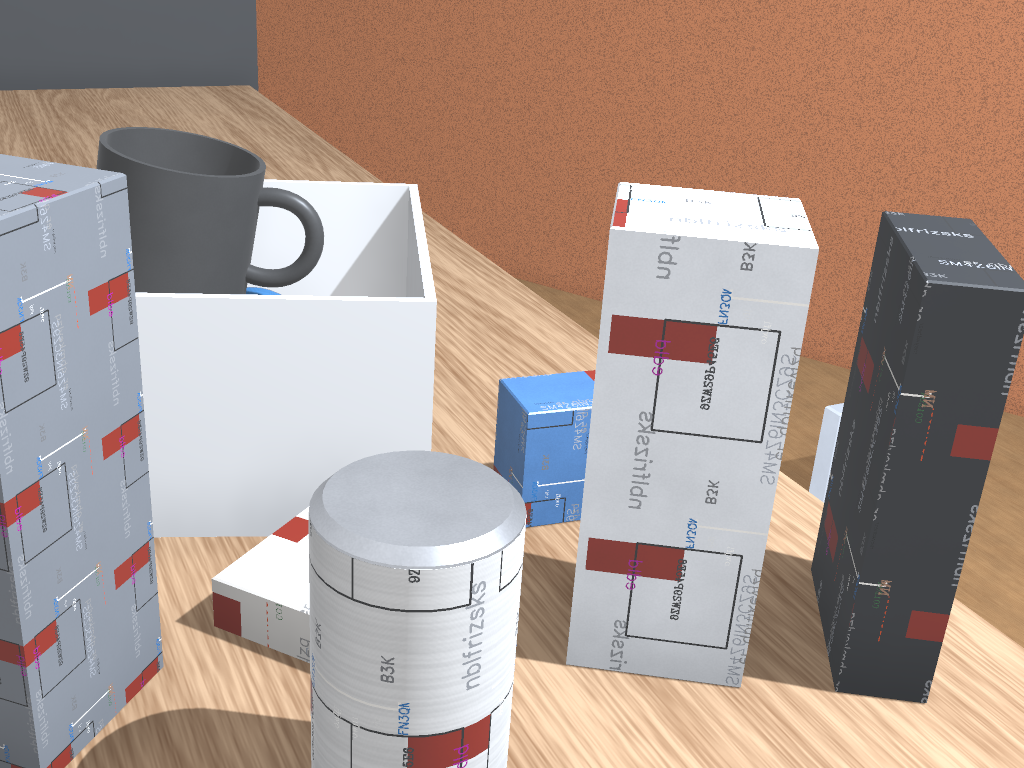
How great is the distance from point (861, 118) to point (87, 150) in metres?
2.079

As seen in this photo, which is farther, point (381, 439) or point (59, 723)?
point (381, 439)

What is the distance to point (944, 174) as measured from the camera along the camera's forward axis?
107.09 inches

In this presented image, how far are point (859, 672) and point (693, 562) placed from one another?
0.085 metres

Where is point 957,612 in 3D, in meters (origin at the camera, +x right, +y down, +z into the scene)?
(0.203, 0.104, 0.528)

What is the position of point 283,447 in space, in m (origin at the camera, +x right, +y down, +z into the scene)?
(-0.105, 0.029, 0.531)

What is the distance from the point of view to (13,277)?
334 mm

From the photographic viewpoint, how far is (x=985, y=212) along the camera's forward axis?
2697 millimetres

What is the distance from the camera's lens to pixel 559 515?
0.574m

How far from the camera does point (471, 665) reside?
34.4 cm

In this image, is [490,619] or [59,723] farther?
[59,723]

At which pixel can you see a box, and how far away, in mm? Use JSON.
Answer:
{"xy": [687, 427], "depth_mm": 425}

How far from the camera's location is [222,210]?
1.901 ft

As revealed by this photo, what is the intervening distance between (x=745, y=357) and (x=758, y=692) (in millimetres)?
146

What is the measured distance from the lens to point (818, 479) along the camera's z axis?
2.217 metres

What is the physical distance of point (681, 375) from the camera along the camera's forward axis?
0.417 m

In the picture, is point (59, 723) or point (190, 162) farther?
point (190, 162)

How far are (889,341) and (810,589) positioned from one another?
0.483ft
